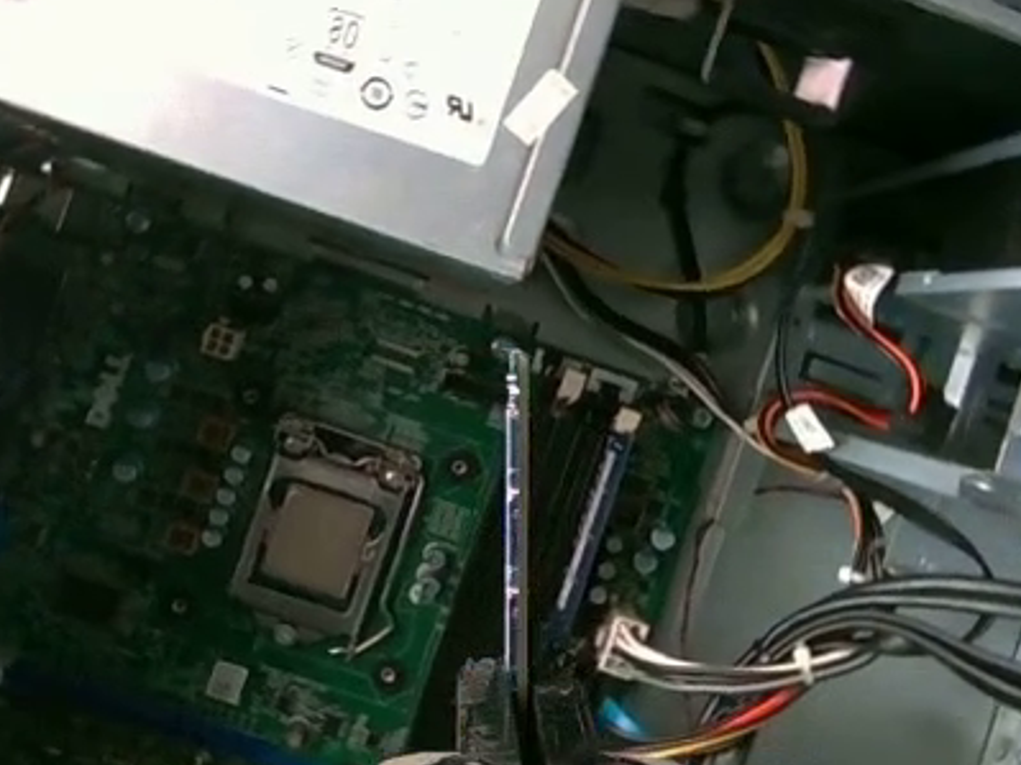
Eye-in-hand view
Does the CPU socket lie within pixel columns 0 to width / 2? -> yes
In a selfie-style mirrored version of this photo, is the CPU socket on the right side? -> yes
